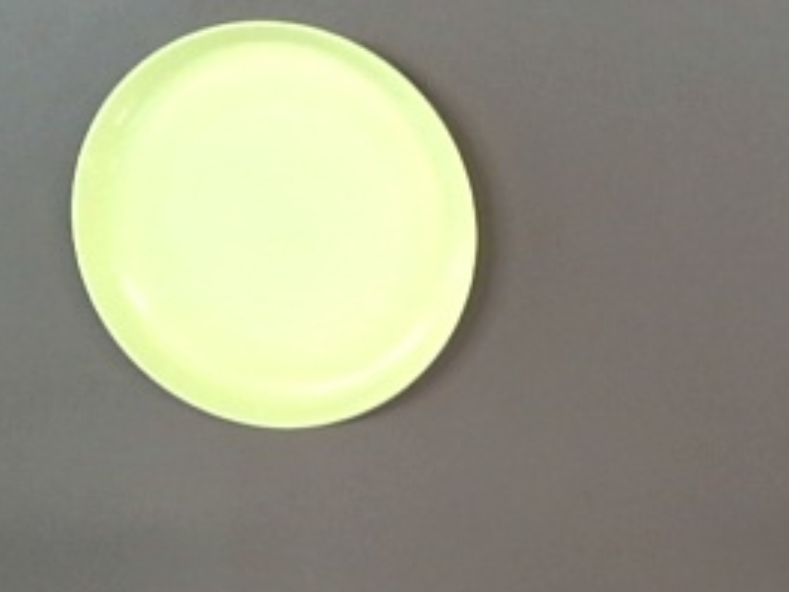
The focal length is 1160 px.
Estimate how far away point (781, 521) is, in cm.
58.6
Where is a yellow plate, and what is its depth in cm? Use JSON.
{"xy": [273, 210], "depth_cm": 54.2}
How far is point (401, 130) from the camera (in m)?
0.529
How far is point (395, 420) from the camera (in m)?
0.573
